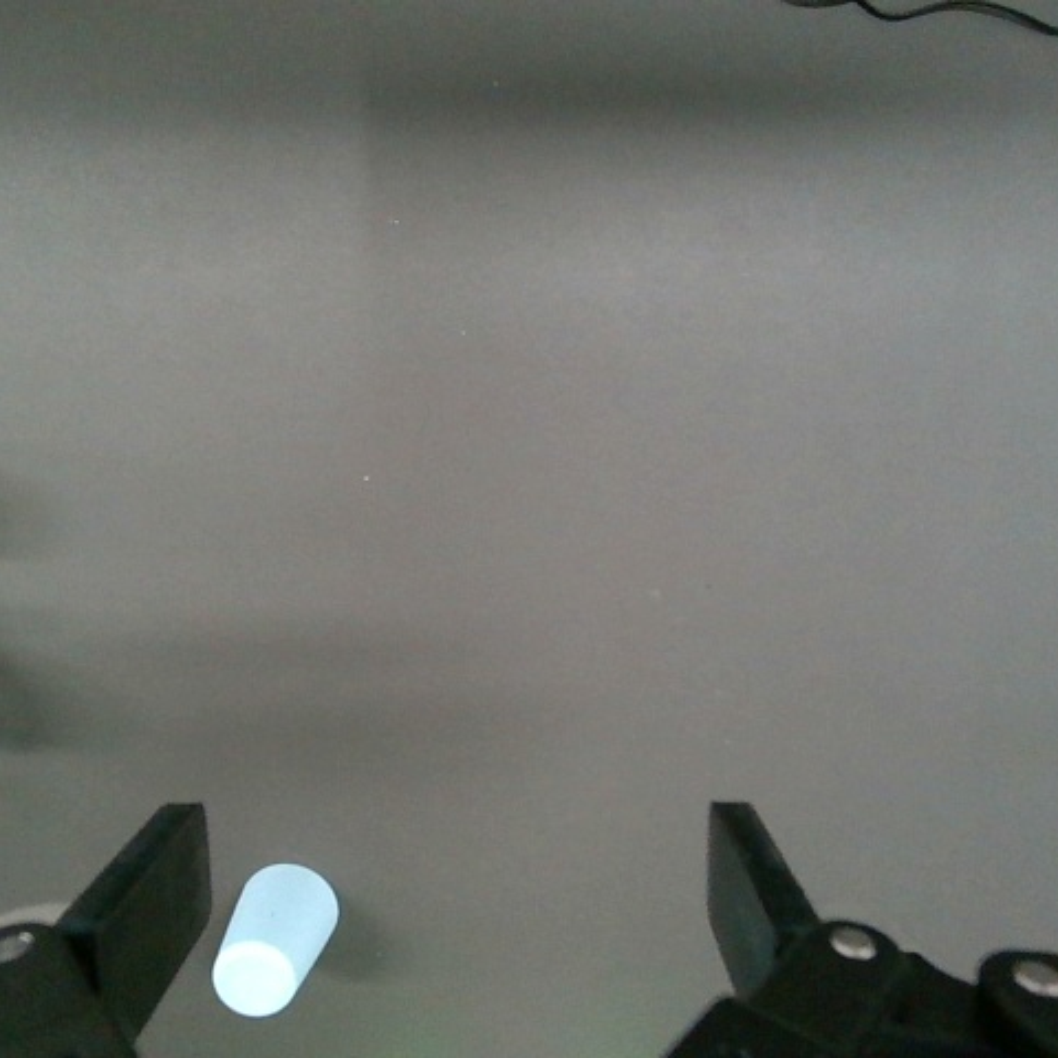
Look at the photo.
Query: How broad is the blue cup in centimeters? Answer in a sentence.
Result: To fit around the blue cup, the fingers should spread 6.8 cm.
